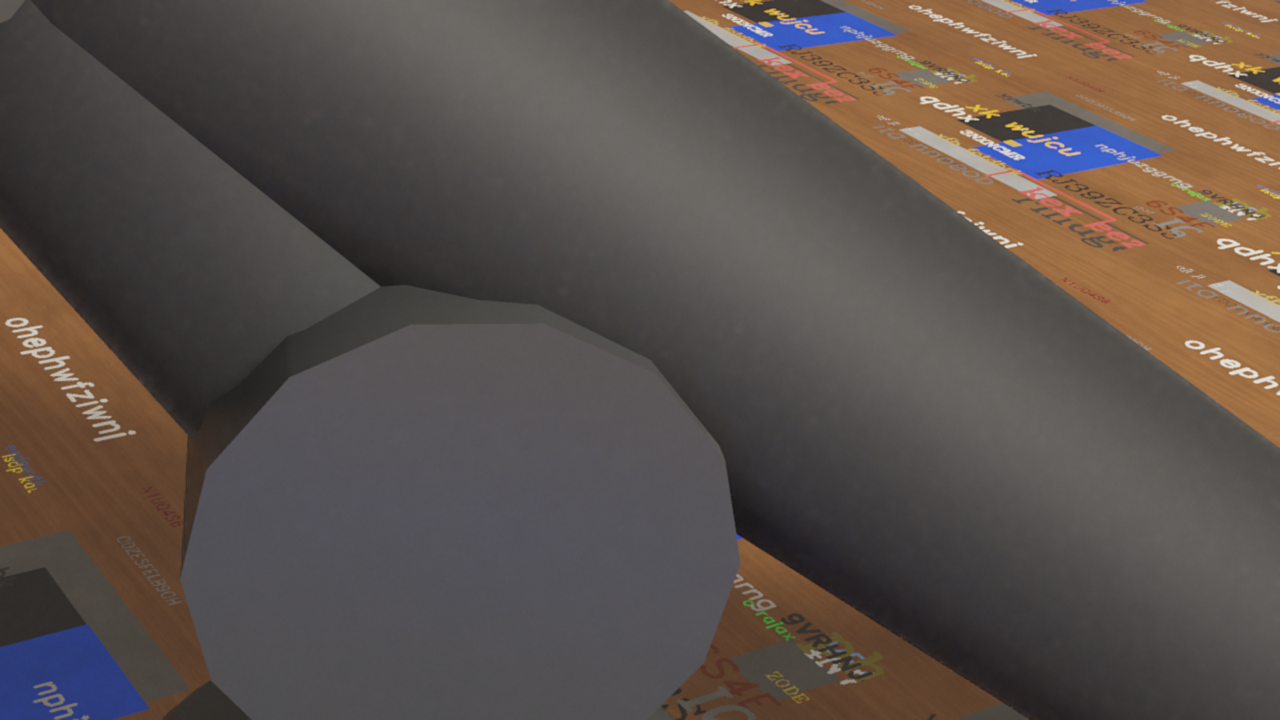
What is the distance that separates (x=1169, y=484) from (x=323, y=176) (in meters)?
0.186

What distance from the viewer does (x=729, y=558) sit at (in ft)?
1.356

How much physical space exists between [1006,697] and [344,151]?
19.5 centimetres

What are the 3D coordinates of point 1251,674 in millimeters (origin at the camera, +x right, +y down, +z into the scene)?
(130, 67, 441)

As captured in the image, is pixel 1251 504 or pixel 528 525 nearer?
pixel 528 525

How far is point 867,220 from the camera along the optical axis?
40.7 centimetres

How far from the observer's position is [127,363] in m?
0.421

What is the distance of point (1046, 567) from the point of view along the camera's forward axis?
1.389 ft

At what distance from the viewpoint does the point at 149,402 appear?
730 mm

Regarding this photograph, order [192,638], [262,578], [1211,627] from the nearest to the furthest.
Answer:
[262,578]
[1211,627]
[192,638]

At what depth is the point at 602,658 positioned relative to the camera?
41.9 centimetres

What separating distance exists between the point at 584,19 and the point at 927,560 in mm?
131

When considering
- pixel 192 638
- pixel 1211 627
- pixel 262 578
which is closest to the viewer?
pixel 262 578

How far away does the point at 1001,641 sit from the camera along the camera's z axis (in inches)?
17.16

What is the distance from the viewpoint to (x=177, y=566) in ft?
2.091

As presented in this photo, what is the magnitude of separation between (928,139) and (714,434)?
666mm

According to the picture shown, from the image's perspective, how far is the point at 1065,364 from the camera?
424mm

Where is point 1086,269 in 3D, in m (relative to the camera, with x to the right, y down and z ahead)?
(0.196, -0.040, 0.911)

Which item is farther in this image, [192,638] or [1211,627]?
[192,638]

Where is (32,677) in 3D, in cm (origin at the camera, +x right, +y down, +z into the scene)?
(-17.0, 8.9, 58.0)

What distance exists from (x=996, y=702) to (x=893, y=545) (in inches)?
8.05

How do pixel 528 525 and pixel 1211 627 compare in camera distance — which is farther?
pixel 1211 627

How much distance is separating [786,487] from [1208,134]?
74.3 centimetres
